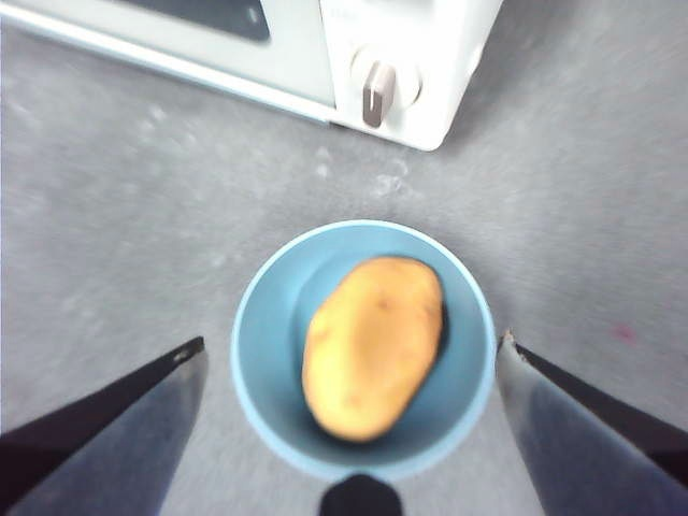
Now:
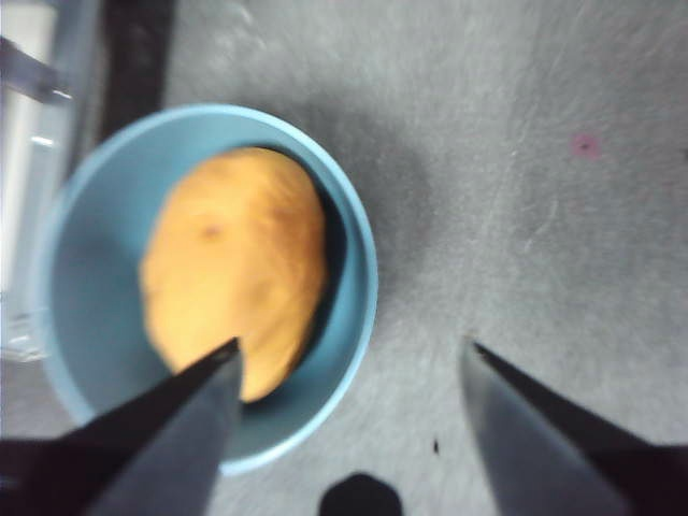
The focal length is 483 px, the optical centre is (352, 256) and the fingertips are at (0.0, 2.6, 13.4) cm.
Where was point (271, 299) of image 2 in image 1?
[408, 364]
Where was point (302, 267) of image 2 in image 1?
[431, 350]
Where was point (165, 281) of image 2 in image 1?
[336, 328]
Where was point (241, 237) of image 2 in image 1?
[404, 315]
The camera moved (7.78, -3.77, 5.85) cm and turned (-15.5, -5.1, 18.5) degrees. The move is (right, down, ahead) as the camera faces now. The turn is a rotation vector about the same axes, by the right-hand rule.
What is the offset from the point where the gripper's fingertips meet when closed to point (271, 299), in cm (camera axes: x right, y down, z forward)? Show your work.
In image 1: (408, 364)
Lens distortion: small
Corrected for the turn = (408, 364) rotated by (15.5, 5.1, -18.5) degrees = (461, 204)
Disparity in x = 461 − 271 = 190 px
Pixels from centre = 461 − 352 = 109 px
Depth = (focal length × move right − pixels from centre × move ahead) ÷ disparity = (483 × 7.78 − 109 × 5.85) ÷ 190 = (3757.74 − 637.65) ÷ 190 = 3120.09 ÷ 190 = 16.4 cm
Right of the camera = (x − centre x) × depth ÷ focal length = (271 − 352) × 16.4 ÷ 483 = -2.8 cm
Down from the camera = (y − centre y) × depth ÷ focal length = (299 − 256) × 16.4 ÷ 483 = 1.5 cm
From the fingertips = (right, down, depth) − fingertips = (-2.8, 1.5, 16.4) − (0.0, 2.6, 13.4) = (-2.8, -1.1, 3.0) cm
If I closed now, would that point be between the fingertips? no
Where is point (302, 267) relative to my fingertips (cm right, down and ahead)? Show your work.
In image 1: (431, 350)
Lens distortion: small
Corrected for the turn = (431, 350) rotated by (15.5, 5.1, -18.5) degrees = (480, 184)
Disparity in x = 480 − 302 = 178 px
Pixels from centre = 480 − 352 = 128 px
Depth = (focal length × move right − pixels from centre × move ahead) ÷ disparity = (483 × 7.78 − 128 × 5.85) ÷ 178 = (3757.74 − 748.8) ÷ 178 = 3008.94 ÷ 178 = 16.9 cm
Right of the camera = (x − centre x) × depth ÷ focal length = (302 − 352) × 16.9 ÷ 483 = -1.7 cm
Down from the camera = (y − centre y) × depth ÷ focal length = (267 − 256) × 16.9 ÷ 483 = 0.4 cm
From the fingertips = (right, down, depth) − fingertips = (-1.7, 0.4, 16.9) − (0.0, 2.6, 13.4) = (-1.7, -2.2, 3.5) cm
If I closed now, would that point be between the fingertips? no
